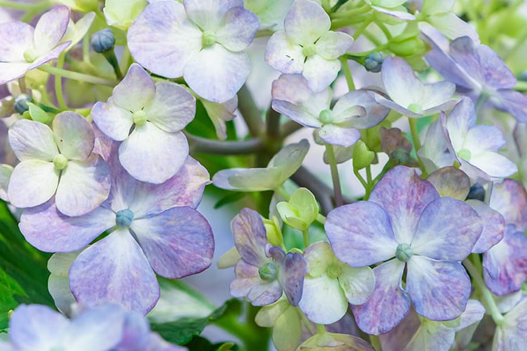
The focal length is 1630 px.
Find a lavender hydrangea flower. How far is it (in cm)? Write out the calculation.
Position in the image: (130, 239)
Endpoints: (31, 244), (205, 219)
Apparent size = √((205 - 31)² + (244 - 219)²) = 176 px
Real size ≈ 3.7 cm
Distance = focal length × real size / apparent size = 1630 × 3.7 / 176 = 34.3 cm
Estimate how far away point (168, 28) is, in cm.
34.5
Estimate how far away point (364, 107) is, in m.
0.349
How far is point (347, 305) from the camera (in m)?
0.347
